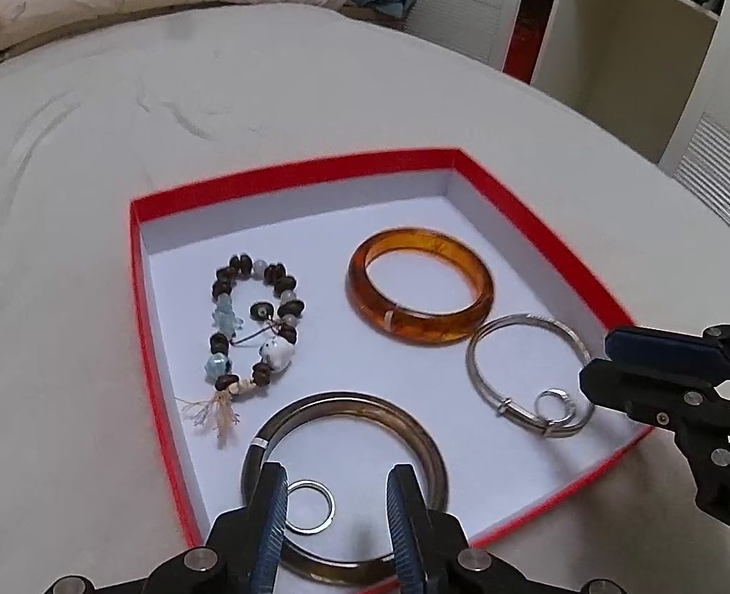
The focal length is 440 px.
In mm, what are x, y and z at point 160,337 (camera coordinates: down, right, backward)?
(16, -93, -184)

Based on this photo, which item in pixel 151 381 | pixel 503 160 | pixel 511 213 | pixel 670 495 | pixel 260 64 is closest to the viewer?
pixel 151 381

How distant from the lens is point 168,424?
0.456ft

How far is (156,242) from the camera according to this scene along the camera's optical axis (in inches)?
8.61

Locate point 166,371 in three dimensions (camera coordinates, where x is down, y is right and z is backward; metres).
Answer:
(0.030, -0.085, -0.171)

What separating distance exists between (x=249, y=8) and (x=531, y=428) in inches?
43.71

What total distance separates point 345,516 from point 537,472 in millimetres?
83

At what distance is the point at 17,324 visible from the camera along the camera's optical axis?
18.1 centimetres

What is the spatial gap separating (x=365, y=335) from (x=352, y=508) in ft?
0.269

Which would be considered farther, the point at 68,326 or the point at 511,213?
the point at 511,213

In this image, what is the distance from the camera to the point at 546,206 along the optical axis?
33.2cm

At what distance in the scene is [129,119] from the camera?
1.199ft

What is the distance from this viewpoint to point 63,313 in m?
0.191

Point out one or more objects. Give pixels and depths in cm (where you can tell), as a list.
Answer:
- thin silver bangle (526, 369)
- amber bangle (418, 296)
- dark bangle (426, 456)
- wardrobe (682, 22)
- red box (166, 448): 12.4 cm
- beaded bracelet (249, 334)

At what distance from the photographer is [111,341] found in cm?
18.3

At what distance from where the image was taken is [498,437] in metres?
0.174

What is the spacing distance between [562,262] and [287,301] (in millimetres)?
144

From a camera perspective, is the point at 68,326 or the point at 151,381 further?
the point at 68,326
